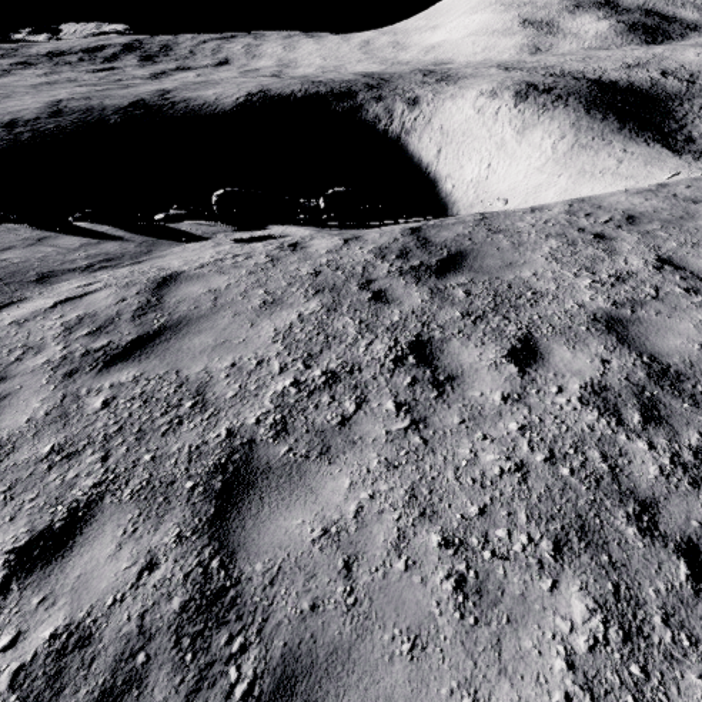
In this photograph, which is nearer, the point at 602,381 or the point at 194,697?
the point at 194,697

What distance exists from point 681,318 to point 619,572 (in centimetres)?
341

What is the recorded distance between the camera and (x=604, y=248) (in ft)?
21.7

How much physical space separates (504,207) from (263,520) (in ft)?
213

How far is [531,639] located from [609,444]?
167 cm

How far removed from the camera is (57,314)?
599 centimetres

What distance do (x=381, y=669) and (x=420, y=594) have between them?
0.43 metres

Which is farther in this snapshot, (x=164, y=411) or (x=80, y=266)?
(x=80, y=266)

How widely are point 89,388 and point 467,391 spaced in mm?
3603

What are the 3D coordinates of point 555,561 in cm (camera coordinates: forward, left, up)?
(278, -125, -127)

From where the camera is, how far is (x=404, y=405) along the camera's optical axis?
404cm

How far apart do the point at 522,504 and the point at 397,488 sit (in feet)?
2.85

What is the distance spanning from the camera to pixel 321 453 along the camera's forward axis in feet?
12.1

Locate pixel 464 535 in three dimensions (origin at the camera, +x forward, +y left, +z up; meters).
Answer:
(2.98, -0.74, -1.18)

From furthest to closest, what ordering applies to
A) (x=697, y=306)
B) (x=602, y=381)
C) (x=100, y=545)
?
(x=697, y=306) → (x=602, y=381) → (x=100, y=545)

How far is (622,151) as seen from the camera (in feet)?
191

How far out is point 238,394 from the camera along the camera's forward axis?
438 cm

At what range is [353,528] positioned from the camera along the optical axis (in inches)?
123

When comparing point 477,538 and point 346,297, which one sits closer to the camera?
point 477,538

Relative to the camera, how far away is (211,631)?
2695 mm

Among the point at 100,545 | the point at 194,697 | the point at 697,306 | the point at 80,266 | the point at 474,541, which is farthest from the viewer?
the point at 80,266

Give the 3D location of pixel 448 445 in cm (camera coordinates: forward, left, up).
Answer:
(362, -78, -74)

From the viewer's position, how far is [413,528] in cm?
306
